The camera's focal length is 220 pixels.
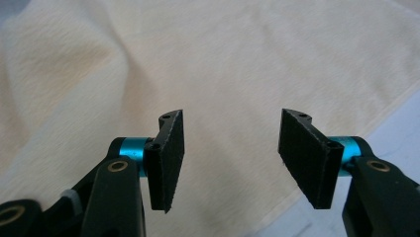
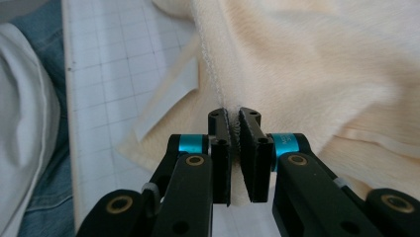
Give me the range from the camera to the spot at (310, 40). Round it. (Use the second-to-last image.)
approx. 23 centimetres
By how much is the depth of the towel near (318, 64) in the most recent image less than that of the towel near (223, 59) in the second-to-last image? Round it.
3 centimetres
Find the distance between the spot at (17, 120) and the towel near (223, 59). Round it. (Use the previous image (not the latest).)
approx. 19 centimetres
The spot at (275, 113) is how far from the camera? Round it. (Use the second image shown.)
approx. 17 centimetres
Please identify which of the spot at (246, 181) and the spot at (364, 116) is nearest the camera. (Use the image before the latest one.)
the spot at (246, 181)
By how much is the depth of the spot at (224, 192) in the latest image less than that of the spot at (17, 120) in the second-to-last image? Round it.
10 centimetres
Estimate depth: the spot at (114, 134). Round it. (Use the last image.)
approx. 16 centimetres
